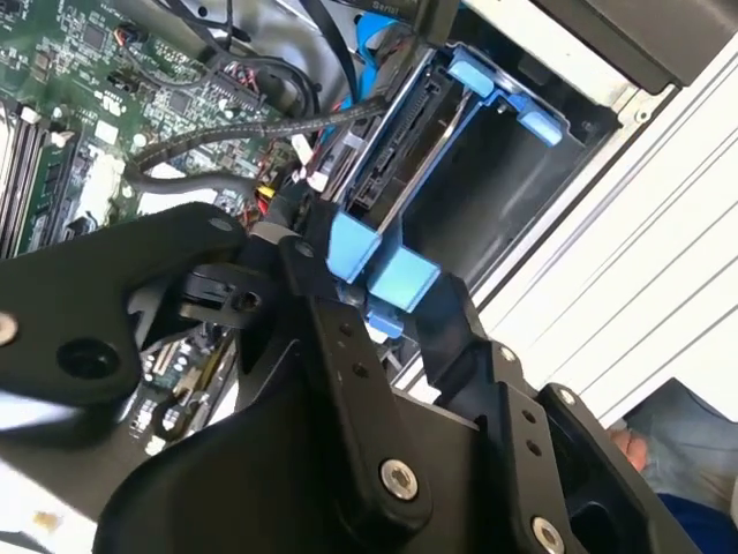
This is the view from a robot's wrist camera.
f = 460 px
**Say which is nearer to the lens: the disk at column 398, row 139 or pixel column 520, row 496.**
pixel column 520, row 496

**Give me the range from the camera to pixel column 317, row 312. [inches]**
3.7 in

**Say the depth of pixel column 28, row 150. [inches]**
12.0 in

**What's the camera's distance to pixel column 153, row 29? [inches]**
11.3 in

**How far is pixel column 85, row 88 from me, looking through this camera? [inches]**
11.8 in

**Let me know the depth of pixel column 111, row 307. [inches]**
2.9 in

**Could you estimate how far pixel column 715, row 391 is from the camera? [inches]**
22.6 in

